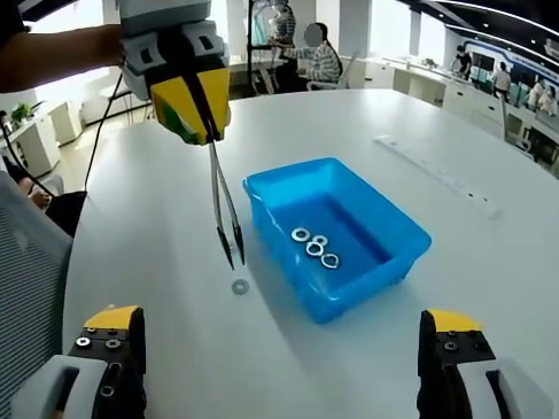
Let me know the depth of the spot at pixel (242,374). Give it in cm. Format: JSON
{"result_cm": 15.0}
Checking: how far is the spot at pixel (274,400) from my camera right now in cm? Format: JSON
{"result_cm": 13.4}
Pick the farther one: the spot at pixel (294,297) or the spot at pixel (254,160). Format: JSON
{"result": "spot at pixel (254,160)"}
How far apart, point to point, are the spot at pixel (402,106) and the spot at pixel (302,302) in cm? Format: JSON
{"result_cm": 82.2}
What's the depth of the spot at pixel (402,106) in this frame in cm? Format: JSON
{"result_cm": 73.9}
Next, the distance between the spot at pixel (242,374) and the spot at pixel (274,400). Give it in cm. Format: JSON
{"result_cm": 3.1}
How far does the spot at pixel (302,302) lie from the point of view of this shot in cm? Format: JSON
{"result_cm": 19.9}
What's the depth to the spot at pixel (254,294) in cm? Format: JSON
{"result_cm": 20.9}
